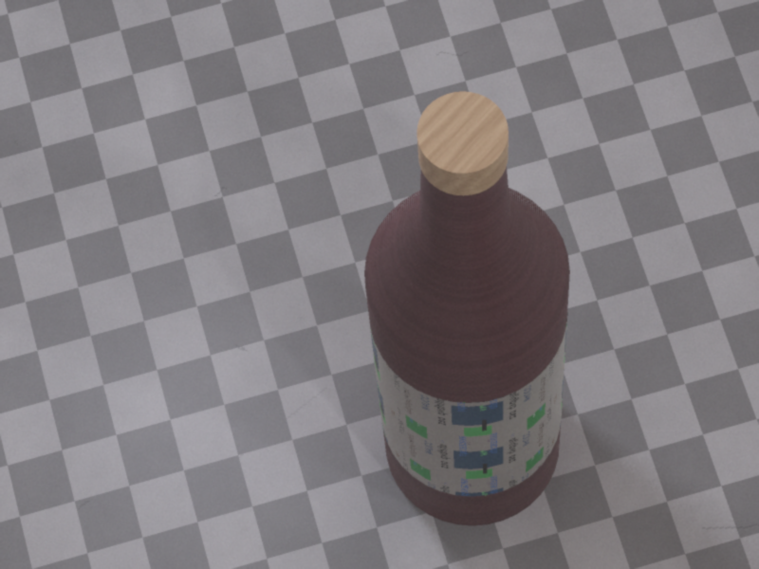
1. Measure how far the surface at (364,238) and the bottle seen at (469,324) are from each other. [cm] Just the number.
24.7
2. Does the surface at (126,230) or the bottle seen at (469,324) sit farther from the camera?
surface at (126,230)
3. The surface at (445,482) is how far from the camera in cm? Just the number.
104.8
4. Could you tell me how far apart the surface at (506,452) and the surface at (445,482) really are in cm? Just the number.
4.1
